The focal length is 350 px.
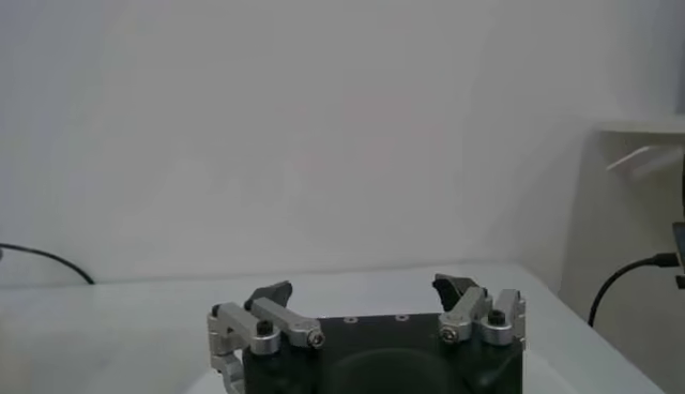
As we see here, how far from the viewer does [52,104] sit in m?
0.54

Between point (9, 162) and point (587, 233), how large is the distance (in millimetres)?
938

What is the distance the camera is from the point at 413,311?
0.45 meters

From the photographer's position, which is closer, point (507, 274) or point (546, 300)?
point (546, 300)

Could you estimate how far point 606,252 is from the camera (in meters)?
0.56

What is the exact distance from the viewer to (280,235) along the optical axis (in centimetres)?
58.4

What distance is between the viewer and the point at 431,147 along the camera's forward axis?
53.7 centimetres

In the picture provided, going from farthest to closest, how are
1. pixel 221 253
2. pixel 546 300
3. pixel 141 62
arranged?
1. pixel 221 253
2. pixel 141 62
3. pixel 546 300

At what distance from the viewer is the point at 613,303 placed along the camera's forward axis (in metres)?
0.56

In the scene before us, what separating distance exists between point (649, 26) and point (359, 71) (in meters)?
0.41

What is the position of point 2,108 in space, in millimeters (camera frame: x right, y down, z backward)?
(-531, -147, -541)

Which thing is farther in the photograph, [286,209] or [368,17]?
[286,209]

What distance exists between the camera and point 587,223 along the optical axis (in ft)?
1.82

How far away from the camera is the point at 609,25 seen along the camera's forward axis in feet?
1.59

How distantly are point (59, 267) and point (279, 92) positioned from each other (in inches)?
19.58

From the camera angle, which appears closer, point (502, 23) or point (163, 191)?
point (502, 23)

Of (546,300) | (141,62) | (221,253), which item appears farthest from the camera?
(221,253)

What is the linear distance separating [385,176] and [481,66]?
0.682ft

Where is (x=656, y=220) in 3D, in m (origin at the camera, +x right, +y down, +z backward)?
(0.443, 0.023, -0.496)

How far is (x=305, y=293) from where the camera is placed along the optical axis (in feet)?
1.72

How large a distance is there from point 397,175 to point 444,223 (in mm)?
111

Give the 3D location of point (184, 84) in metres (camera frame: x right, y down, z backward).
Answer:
(-0.240, -0.179, -0.523)

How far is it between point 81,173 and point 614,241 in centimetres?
85.7
